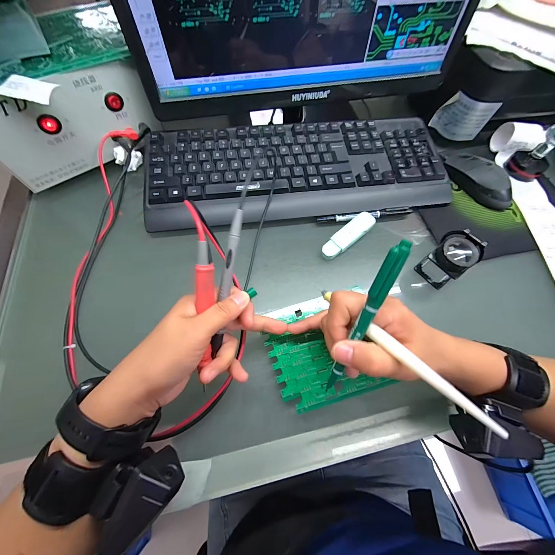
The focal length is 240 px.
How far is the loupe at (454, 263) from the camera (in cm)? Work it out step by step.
Endpoints: (473, 235), (428, 283)
Physical size ≈ 8.3 cm
Size in the image = √((473 − 428)² + (283 − 235)²) = 66 px
Distance from the camera = focal length × physical size ÷ size in the image = 240 × 8.3 ÷ 66 = 30.2 cm
